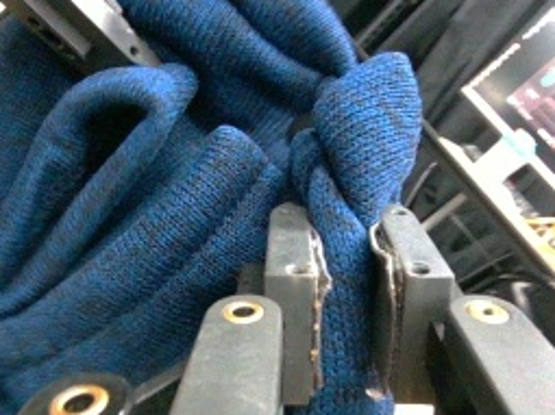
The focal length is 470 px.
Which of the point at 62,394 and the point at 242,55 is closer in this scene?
the point at 62,394

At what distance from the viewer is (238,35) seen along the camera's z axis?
0.422 feet

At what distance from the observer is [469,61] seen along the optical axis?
73.51 inches

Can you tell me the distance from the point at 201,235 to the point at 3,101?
9.2 cm

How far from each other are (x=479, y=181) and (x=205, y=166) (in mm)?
1104

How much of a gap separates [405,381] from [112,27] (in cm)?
11.4

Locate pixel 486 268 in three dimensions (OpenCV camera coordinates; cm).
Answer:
(84.6, 24.7, 187.6)

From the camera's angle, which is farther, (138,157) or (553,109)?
(553,109)

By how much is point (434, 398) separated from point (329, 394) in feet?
0.064

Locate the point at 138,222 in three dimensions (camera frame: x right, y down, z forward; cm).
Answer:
(-3.0, 0.3, 10.5)

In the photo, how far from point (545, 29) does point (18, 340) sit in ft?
5.373

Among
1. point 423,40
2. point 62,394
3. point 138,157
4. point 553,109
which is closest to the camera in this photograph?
point 62,394

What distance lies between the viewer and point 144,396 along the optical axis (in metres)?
0.061

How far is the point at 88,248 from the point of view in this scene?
133mm

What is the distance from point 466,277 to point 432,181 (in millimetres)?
425

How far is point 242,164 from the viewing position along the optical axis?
0.104m

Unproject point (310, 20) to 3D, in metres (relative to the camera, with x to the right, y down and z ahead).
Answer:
(0.009, -0.050, 0.125)

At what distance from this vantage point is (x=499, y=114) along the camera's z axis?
4.821ft

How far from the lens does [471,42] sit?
1.854 metres

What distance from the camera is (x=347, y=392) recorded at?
0.272 ft

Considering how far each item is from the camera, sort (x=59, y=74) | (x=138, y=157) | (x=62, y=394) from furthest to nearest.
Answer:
(x=59, y=74) → (x=138, y=157) → (x=62, y=394)

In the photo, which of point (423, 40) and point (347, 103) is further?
point (423, 40)

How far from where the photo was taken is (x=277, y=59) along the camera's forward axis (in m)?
0.131
